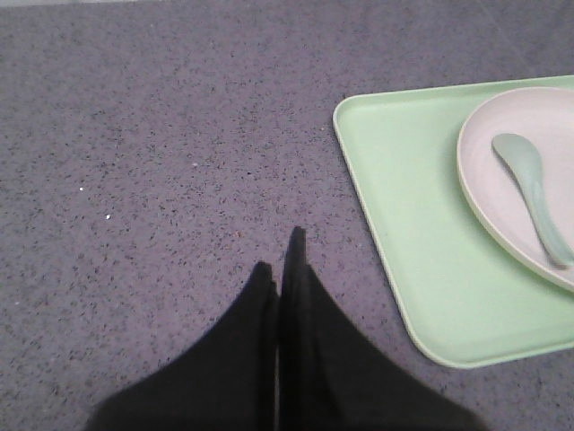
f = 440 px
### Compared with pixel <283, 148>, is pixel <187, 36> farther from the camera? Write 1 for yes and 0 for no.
1

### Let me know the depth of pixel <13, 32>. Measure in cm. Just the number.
48.2

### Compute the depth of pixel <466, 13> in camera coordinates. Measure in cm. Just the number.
55.8

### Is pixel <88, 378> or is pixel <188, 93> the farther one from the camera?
pixel <188, 93>

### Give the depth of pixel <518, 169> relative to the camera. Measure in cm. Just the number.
38.2

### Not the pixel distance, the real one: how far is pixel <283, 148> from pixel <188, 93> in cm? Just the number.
11.8

